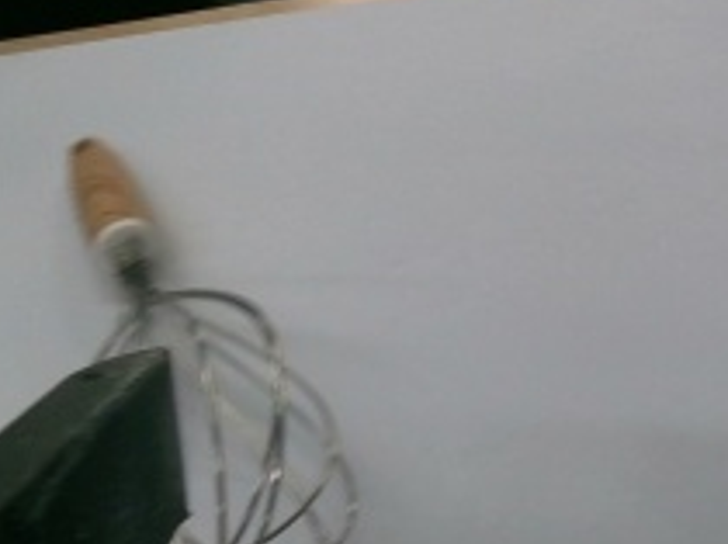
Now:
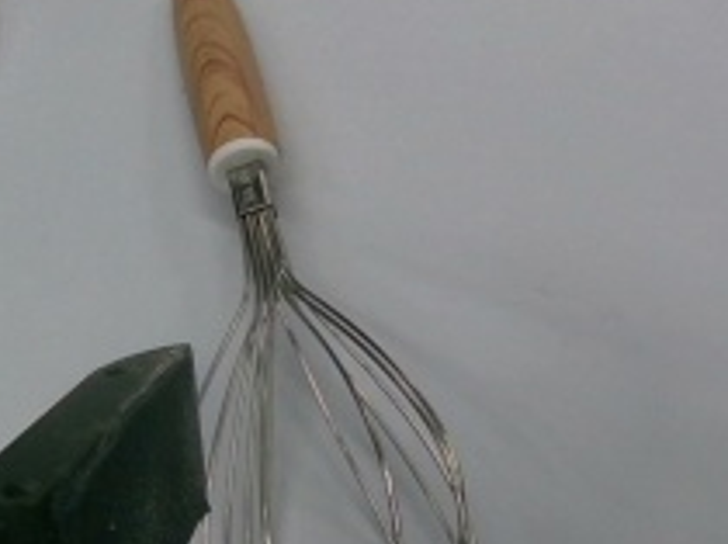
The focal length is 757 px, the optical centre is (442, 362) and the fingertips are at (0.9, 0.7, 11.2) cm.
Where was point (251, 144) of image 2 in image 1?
[128, 223]
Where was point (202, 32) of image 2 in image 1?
[86, 172]
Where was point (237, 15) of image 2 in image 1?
[117, 159]
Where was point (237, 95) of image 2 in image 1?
[115, 199]
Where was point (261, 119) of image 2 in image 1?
[139, 211]
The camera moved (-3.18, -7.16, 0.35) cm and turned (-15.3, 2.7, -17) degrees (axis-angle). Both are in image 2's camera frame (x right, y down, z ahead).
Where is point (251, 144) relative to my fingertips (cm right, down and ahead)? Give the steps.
In image 1: (128, 223)
Lens distortion: small
With the camera's turn undone = (128, 223) rotated by (15.3, -2.7, 17) degrees = (143, -113)
Parallax in y = -113 - 144 = -257 px
Pixels from centre = -113 - 362 = -475 px
Depth = (focal length · move down - pixels from centre · move ahead) / parallax = (757 · (-7.16) - (-475) · 0.35) / (-257) = (-5420.12 - (-166.25)) / (-257) = -5253.87 / (-257) = 20.4 cm
Right of the camera = (x - centre x) · depth / focal length = (251 - 442) · 20.4 / 757 = -5.1 cm
Down from the camera = (y - centre y) · depth / focal length = (144 - 362) · 20.4 / 757 = -5.9 cm
Offset = (right, down, depth) - fingertips = (-5.1, -5.9, 20.4) - (0.9, 0.7, 11.2) = (-6.0, -6.6, 9.2) cm
If I closed now, would that point be between the fingertips? no
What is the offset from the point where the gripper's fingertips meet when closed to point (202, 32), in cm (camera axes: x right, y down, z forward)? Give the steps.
In image 1: (86, 172)
Lens distortion: small
With the camera's turn undone = (86, 172) rotated by (15.3, -2.7, 17) degrees = (106, -193)
Parallax in y = -193 - 32 = -225 px
Pixels from centre = -193 - 362 = -555 px
Depth = (focal length · move down - pixels from centre · move ahead) / parallax = (757 · (-7.16) - (-555) · 0.35) / (-225) = (-5420.12 - (-194.25)) / (-225) = -5225.87 / (-225) = 23.2 cm
Right of the camera = (x - centre x) · depth / focal length = (202 - 442) · 23.2 / 757 = -7.4 cm
Down from the camera = (y - centre y) · depth / focal length = (32 - 362) · 23.2 / 757 = -10.1 cm
Offset = (right, down, depth) - fingertips = (-7.4, -10.1, 23.2) - (0.9, 0.7, 11.2) = (-8.3, -10.8, 12.0) cm
If I closed now, would that point be between the fingertips? no
